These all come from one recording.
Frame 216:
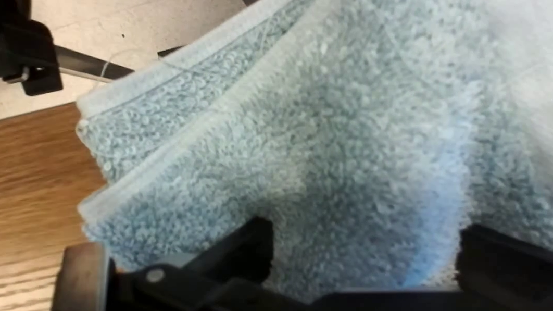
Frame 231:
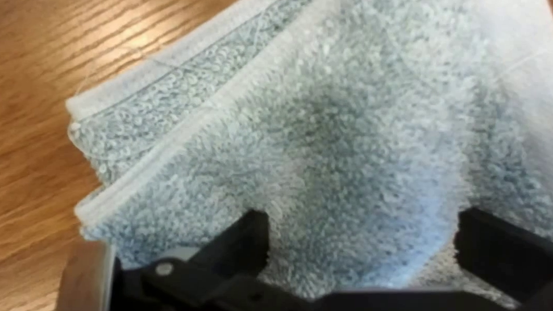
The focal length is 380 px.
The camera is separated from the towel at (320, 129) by 14.4 cm.
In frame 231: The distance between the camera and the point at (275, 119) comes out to 14.4 cm.
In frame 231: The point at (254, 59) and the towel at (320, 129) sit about 3.6 cm from each other.
